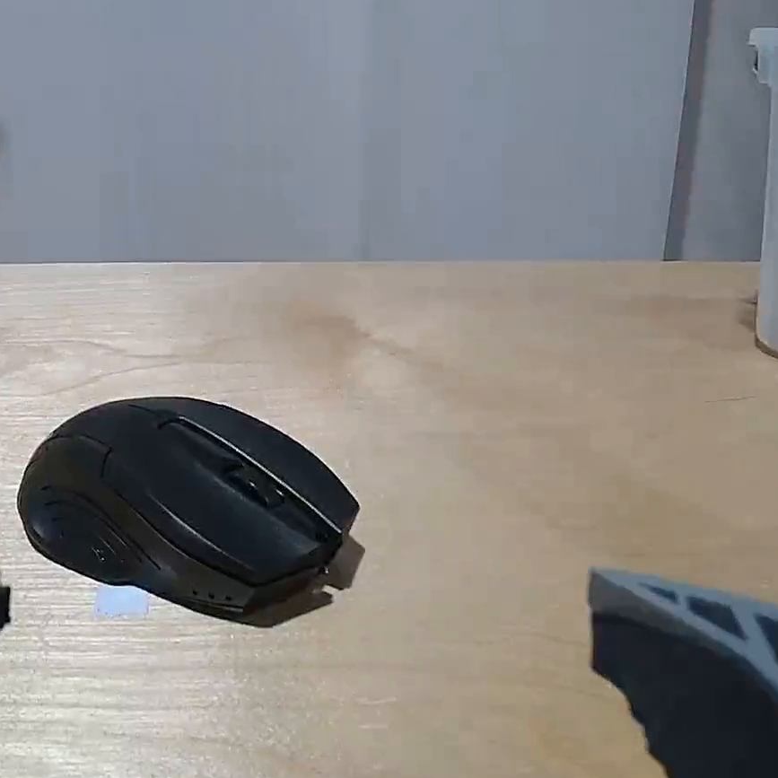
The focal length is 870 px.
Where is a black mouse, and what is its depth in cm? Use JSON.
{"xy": [189, 501], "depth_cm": 23.7}
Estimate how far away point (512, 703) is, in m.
0.205
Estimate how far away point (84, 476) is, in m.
0.250
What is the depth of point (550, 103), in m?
1.414
